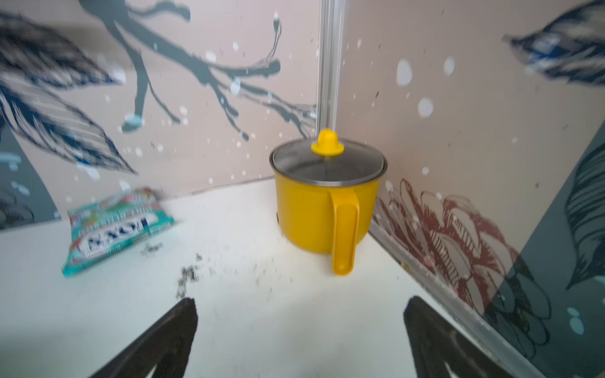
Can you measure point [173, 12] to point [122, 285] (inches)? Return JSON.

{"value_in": 16.3}

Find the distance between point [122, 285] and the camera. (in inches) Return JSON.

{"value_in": 10.7}

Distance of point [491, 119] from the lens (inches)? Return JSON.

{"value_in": 8.8}

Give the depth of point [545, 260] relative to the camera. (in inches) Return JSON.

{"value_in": 8.4}

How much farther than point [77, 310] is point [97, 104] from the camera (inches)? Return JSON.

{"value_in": 5.3}

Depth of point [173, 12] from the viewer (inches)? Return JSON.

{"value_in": 14.5}

